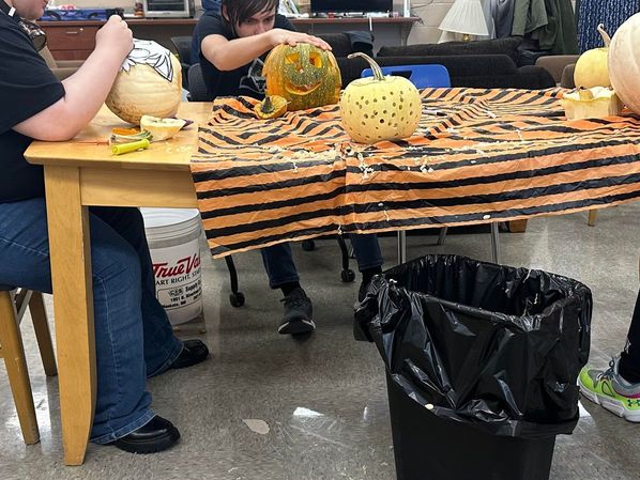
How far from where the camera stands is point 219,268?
3124 millimetres

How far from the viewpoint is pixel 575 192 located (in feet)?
4.88

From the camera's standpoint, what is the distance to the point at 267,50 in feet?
7.44

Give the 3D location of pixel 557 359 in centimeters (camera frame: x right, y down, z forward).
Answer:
(41, 21, 132)

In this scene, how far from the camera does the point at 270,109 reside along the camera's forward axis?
1.90 metres

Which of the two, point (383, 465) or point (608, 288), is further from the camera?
point (608, 288)

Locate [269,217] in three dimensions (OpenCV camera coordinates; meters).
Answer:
(-0.10, -0.04, 1.48)

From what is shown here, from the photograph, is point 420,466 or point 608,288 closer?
point 420,466

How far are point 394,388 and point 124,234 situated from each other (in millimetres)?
907

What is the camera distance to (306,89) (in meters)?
1.95

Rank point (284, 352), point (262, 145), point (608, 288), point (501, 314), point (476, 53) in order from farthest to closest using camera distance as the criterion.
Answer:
point (476, 53) > point (608, 288) > point (284, 352) > point (262, 145) > point (501, 314)

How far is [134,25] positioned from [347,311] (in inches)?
201

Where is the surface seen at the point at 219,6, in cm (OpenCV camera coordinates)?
(-32, -74, 253)

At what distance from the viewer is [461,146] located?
152 cm

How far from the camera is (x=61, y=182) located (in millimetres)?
1557

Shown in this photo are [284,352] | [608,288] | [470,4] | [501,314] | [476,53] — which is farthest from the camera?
[470,4]

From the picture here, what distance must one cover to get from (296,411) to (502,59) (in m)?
1.89

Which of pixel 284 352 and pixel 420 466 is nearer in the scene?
pixel 420 466

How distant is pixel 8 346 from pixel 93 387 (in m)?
0.22

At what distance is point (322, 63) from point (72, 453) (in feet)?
3.62

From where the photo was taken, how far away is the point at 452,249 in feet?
10.7

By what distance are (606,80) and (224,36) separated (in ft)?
3.81

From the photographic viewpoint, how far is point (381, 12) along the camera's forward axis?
6.99 m
